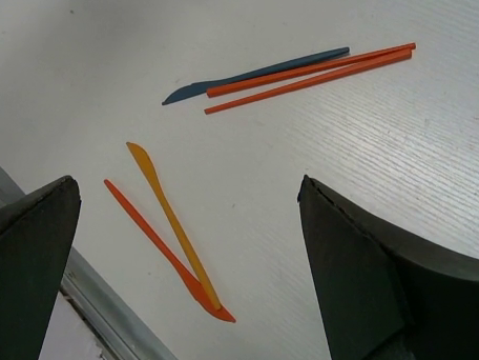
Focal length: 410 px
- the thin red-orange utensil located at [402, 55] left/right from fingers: right 17 centimeters
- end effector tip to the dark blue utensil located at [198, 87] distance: 27 centimeters
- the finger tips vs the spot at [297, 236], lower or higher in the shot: higher
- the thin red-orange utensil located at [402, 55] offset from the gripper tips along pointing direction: 19 centimeters
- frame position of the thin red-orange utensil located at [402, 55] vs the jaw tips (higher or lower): higher
